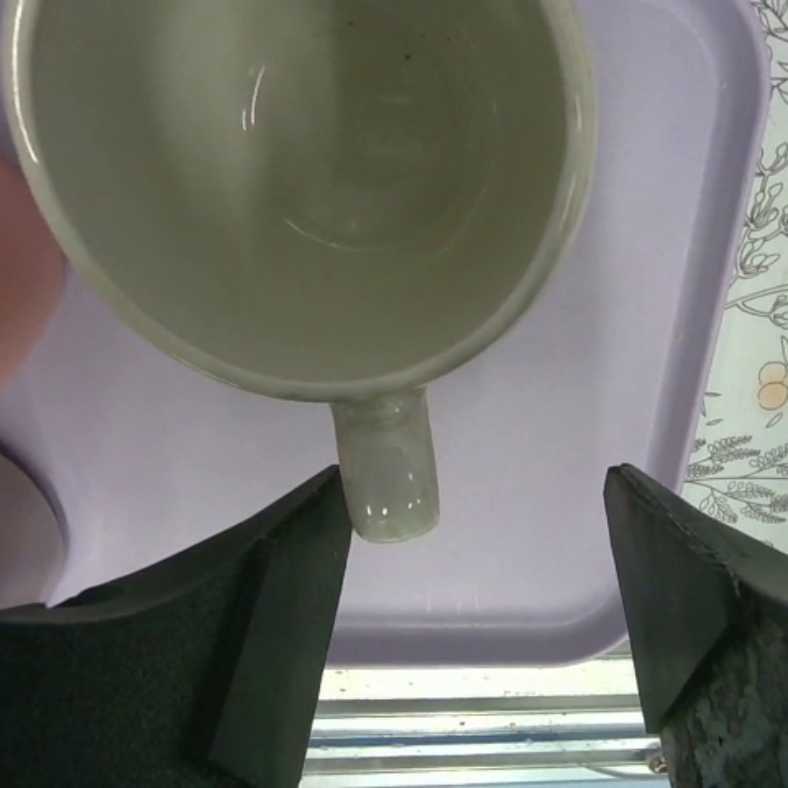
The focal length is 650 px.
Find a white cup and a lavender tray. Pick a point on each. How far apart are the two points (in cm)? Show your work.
White cup: pixel (319, 196), depth: about 16.8 cm
Lavender tray: pixel (151, 455), depth: about 19.9 cm
Gap across the image: about 9.3 cm
Depth gap = 19.9 - 16.8 = 3.1 cm
Distance = sqrt(gap across the image^2 + depth gap^2) = sqrt(9.3^2 + 3.1^2) = 9.8 cm
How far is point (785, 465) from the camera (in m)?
0.22
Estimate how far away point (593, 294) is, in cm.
19.0
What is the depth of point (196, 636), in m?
0.07
